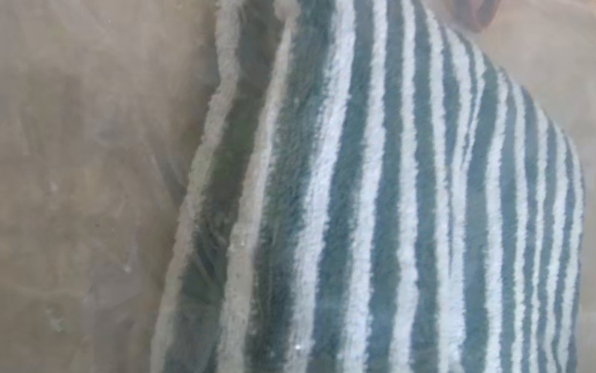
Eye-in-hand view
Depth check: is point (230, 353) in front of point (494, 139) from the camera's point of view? Yes.
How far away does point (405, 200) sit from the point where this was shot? 5.8 inches.
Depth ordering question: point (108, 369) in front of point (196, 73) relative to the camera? Yes.
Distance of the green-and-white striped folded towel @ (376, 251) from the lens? 5.4 inches.
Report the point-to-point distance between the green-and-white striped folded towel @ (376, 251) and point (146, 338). 2.6 inches.
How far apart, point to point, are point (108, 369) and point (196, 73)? 3.4 inches.
